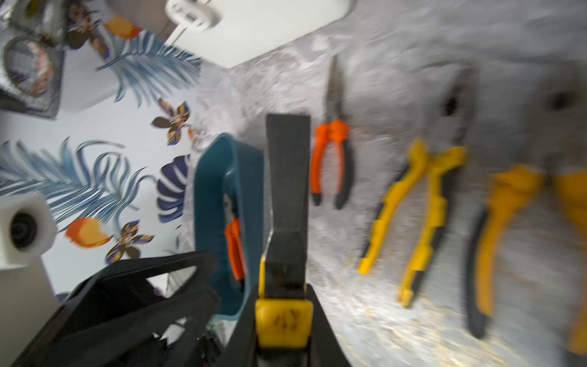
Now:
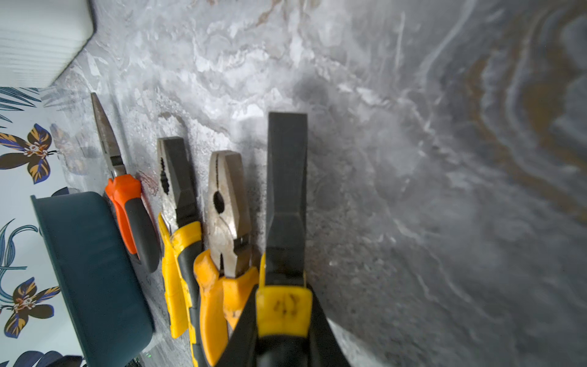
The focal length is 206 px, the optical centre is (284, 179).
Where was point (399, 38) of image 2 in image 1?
out of view
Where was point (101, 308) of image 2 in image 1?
[260, 241]
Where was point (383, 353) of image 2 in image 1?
out of view
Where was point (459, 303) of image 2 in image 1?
out of view
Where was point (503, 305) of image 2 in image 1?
out of view
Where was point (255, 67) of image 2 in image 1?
out of view
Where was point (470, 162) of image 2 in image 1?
out of view
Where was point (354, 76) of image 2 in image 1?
out of view
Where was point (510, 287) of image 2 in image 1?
out of view
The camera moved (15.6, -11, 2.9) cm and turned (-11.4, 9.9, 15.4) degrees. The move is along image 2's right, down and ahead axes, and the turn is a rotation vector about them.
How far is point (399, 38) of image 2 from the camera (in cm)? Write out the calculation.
Match in image 1: out of view, so can't triangulate
Estimated depth ≈ 5.5 cm
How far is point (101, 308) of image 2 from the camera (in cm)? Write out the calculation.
Match in image 1: (260, 241)
Lens distortion: small, but non-square pixels can throw off triangulation
Estimated depth ≈ 24.7 cm
